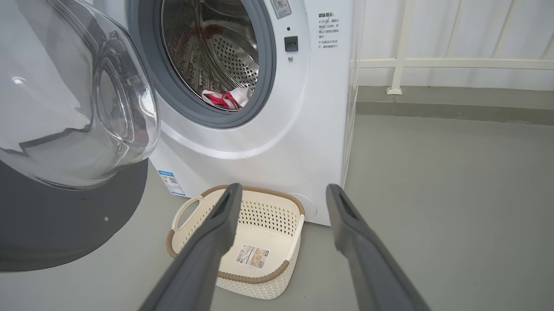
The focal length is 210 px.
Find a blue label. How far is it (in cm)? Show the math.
Position in the image: (170, 181)
Edge pixels: (163, 170), (179, 195)
Size in the image = √((179 - 163)² + (195 - 170)²) = 30 px
Real size ≈ 10.7 cm
Depth = focal length · real size / size in the image = 210 · 10.7 / 30 = 74.9 cm
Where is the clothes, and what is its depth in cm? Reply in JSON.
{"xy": [224, 98], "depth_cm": 55.8}
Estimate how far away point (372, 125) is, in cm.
102.5
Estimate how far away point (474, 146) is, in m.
0.807
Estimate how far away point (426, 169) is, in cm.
73.7
